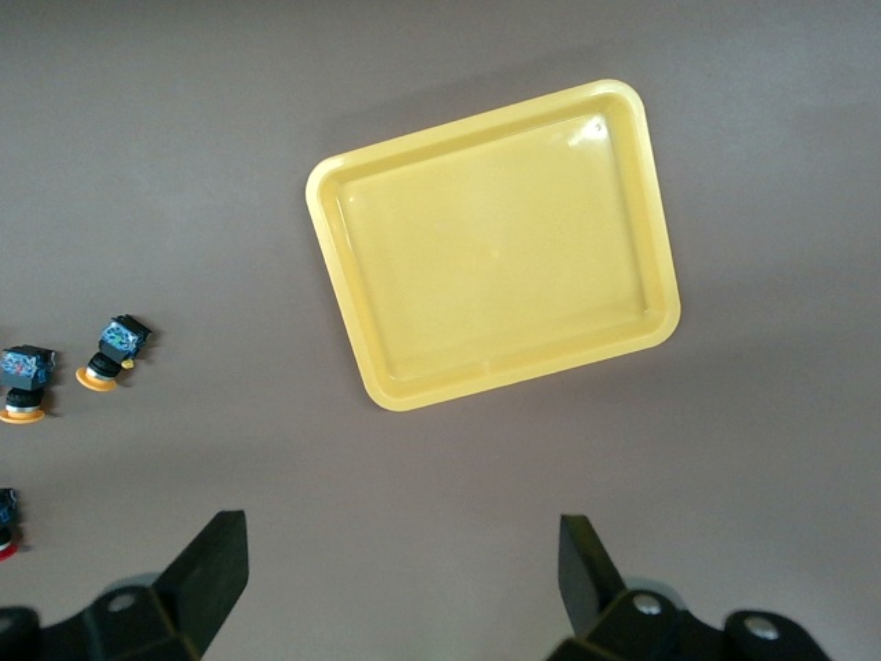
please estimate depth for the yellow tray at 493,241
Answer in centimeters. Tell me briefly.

The camera is separated from the yellow tray at 493,241 by 55.1cm.

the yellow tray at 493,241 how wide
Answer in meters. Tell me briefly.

The yellow tray at 493,241 is approximately 0.333m in width.

